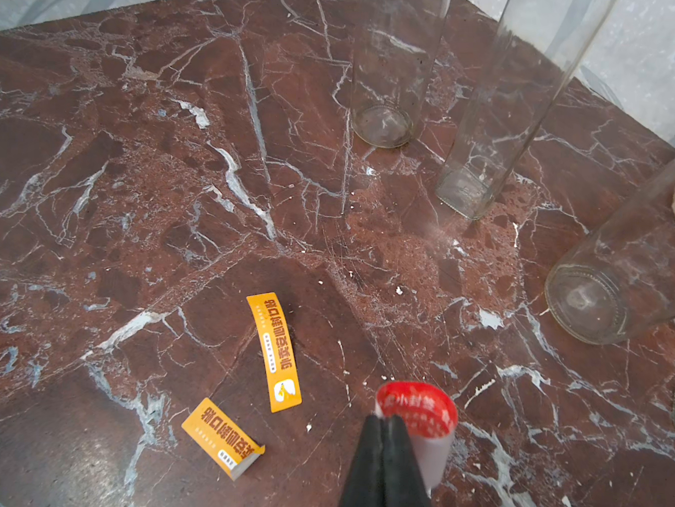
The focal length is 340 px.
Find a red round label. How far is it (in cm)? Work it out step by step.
Location: (416, 402)
Endpoints: (376, 397), (457, 418)
Size in pixels = sqrt((457 - 376)^2 + (418 - 397)^2) = 84 px
Physical size: about 2.6 cm
Depth = focal length * physical size / size in pixels = 340 * 2.6 / 84 = 10.5 cm
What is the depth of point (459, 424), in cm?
23.7
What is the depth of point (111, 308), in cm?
24.4
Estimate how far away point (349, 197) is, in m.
0.32
